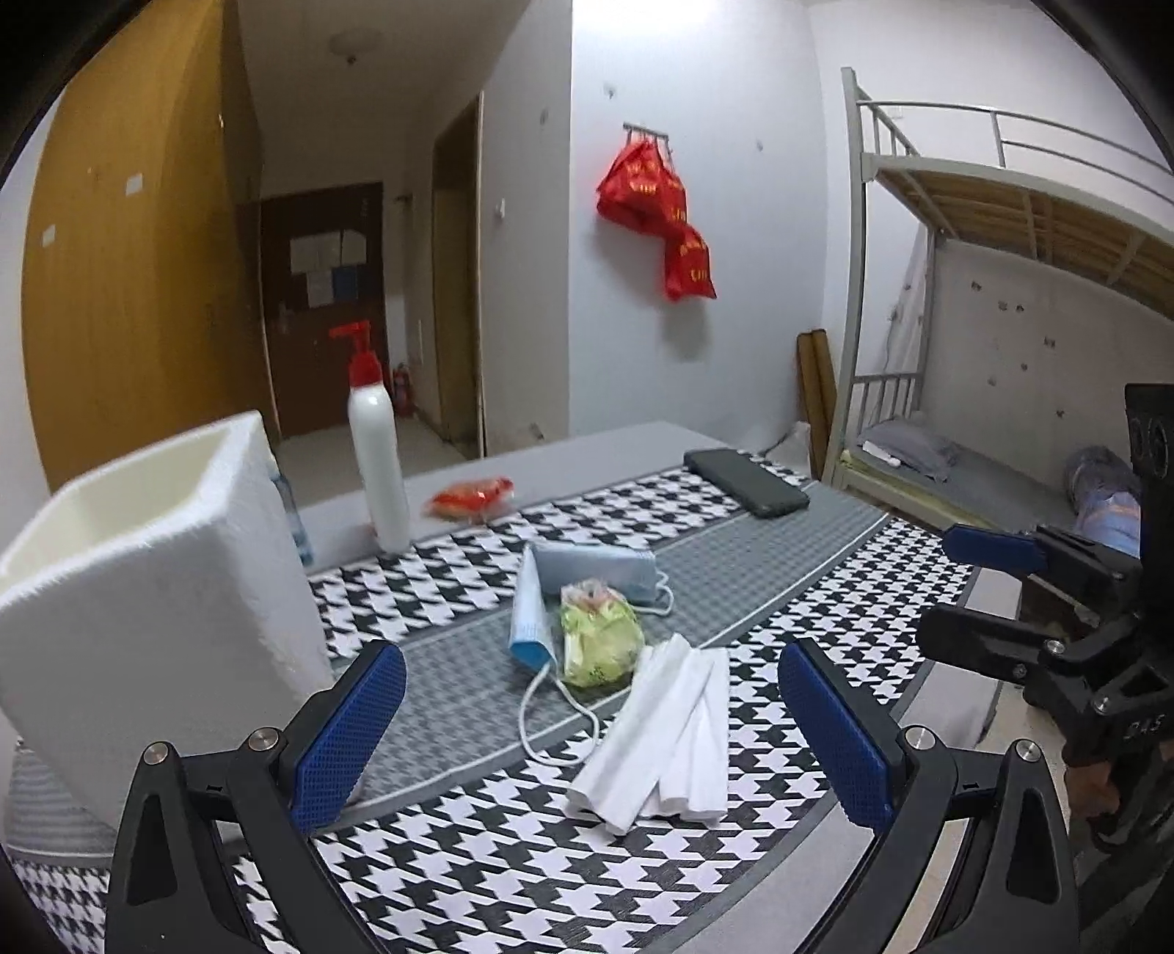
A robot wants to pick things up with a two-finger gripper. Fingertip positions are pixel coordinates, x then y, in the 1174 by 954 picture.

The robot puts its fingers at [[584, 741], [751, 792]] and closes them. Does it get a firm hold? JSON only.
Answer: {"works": true}

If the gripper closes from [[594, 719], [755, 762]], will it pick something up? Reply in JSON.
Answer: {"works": true}

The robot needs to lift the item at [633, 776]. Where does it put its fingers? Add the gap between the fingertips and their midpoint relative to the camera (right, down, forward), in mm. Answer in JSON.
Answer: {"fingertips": [[608, 708], [749, 754]], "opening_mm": 81, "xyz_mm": [46, 117, 216]}

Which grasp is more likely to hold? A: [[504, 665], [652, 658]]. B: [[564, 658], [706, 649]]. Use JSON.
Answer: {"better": "A", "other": "blocked"}

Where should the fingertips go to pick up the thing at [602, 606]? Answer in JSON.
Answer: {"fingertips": [[507, 625], [644, 630]]}

